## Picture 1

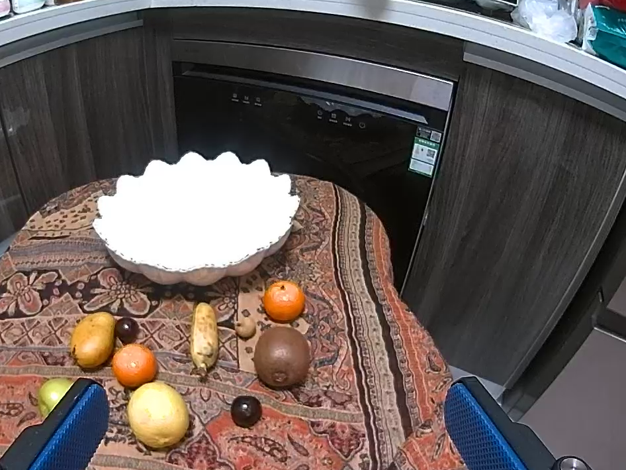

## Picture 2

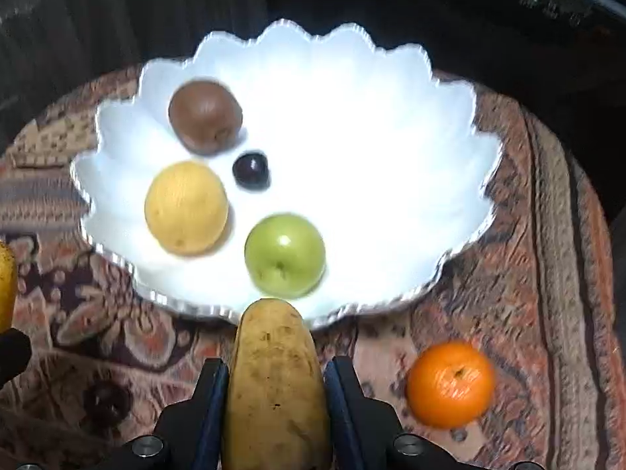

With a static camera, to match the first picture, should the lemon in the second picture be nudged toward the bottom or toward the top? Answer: toward the bottom
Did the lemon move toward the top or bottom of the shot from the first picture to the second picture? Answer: top
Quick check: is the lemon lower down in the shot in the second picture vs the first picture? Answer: no
